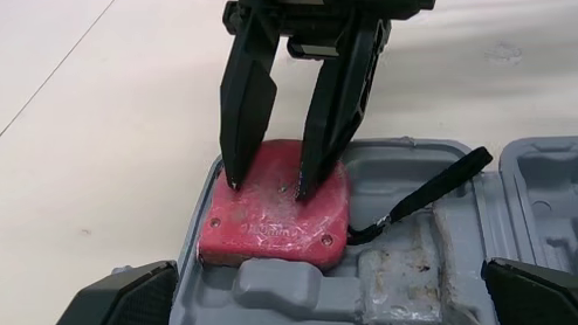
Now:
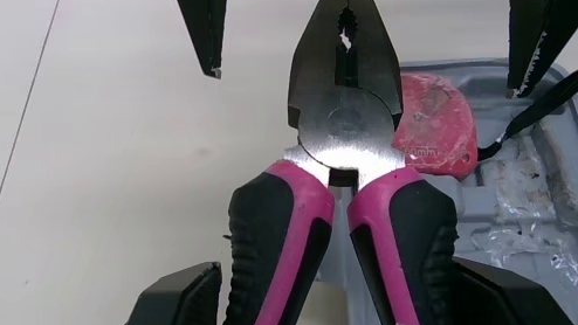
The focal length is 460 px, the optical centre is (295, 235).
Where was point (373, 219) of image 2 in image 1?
moved
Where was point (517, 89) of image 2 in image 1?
moved
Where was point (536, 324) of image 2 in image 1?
on the gripper
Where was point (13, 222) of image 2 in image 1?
out of view
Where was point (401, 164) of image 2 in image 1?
moved
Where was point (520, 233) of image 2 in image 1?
out of view
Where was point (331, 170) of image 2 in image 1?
moved
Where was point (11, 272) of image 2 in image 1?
out of view
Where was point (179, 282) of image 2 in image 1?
on the gripper
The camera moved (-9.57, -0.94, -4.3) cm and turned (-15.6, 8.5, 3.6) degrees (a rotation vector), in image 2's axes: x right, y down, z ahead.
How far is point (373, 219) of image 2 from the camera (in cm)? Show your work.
Match in image 1: it moved, so can't triangulate
Depth: about 8.6 cm
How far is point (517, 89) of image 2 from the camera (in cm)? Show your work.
Match in image 1: it moved, so can't triangulate
Depth: about 10.7 cm
